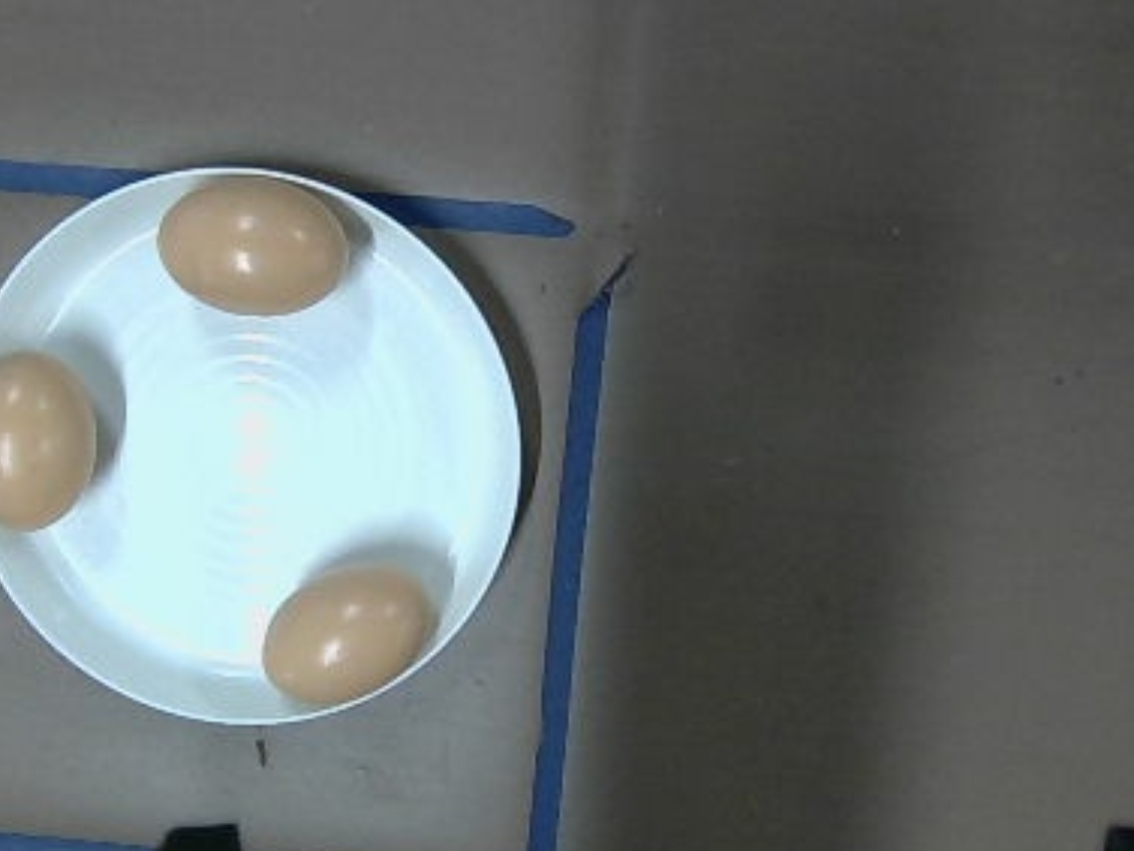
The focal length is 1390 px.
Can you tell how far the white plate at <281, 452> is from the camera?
Approximately 465 millimetres

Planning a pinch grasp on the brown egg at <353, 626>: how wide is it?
Approximately 54 millimetres

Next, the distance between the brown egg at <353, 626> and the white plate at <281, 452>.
Approximately 67 millimetres

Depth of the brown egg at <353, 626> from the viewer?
Approximately 437 millimetres

